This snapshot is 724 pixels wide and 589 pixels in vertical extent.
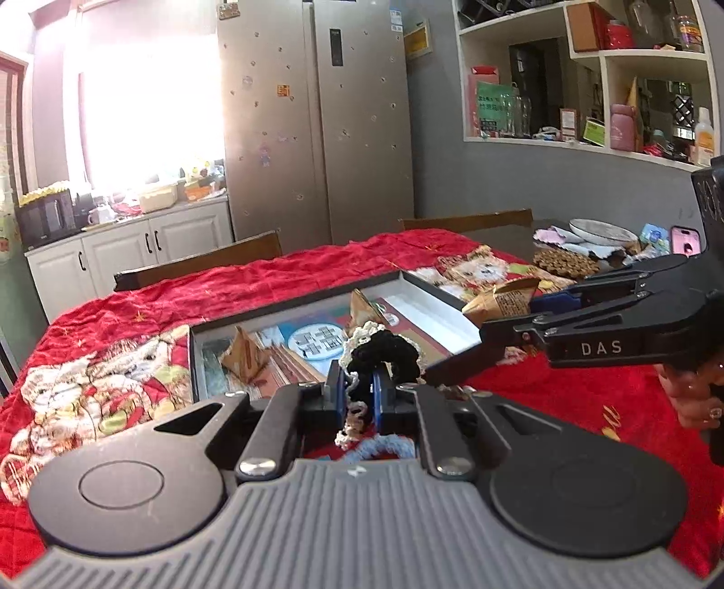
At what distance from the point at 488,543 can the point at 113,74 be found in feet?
8.68

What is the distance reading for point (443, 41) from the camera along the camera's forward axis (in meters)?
1.26

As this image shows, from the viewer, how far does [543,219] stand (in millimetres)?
1067

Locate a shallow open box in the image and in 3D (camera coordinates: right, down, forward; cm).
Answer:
(428, 289), at (9.8, 0.2, 46.4)

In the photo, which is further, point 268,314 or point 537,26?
point 537,26

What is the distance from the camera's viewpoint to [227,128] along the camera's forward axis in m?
1.25

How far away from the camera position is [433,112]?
1470mm

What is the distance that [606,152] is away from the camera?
74.7cm

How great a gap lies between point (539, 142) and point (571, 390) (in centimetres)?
102.2

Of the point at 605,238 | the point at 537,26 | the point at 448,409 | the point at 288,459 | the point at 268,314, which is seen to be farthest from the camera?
the point at 537,26

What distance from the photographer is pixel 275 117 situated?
1316 mm

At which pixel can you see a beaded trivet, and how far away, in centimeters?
(561, 263), 61.2 centimeters

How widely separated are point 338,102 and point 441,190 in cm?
65.4

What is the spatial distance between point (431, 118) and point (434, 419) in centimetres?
170.4

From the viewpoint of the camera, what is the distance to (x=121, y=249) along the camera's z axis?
1520 millimetres

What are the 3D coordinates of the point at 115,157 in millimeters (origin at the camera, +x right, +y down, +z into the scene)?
(-1625, -870, 1697)

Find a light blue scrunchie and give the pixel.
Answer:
(385, 446)

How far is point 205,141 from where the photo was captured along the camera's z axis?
1.89 m

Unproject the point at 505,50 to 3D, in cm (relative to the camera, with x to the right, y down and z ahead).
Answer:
(70.7, -113.7, 120.4)

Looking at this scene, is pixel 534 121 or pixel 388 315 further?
pixel 534 121
